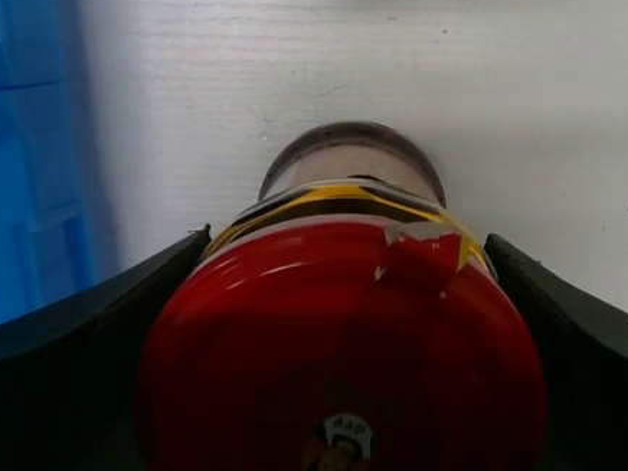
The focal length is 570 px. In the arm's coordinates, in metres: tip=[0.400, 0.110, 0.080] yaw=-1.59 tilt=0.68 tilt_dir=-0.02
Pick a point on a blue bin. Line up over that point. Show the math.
Blue bin: pixel (0, 235)
Where the gripper would land: (346, 245)
Gap right in the picture: about -0.101 m
Gap up in the picture: about -0.002 m
Picture right, in the arm's axes = (cos(yaw), sin(yaw)) = (cos(-1.59), sin(-1.59)) = (-0.019, -1.000)
Picture up, in the arm's axes = (-sin(yaw), cos(yaw)) = (1.000, -0.019)
Move = gap right * picture right + gap up * picture up = -0.101 * (-0.019, -1.000) + (-0.002) * (1.000, -0.019) = (0.000, 0.101) m
Target = tip + move = (0.400, 0.110) + (0.000, 0.101) = (0.400, 0.211) m
Distance to move = sqrt(0.000^2 + 0.101^2) = 0.101 m
Lined up before moving (within 0.02 m)? 0.101 >= 0.02, so no
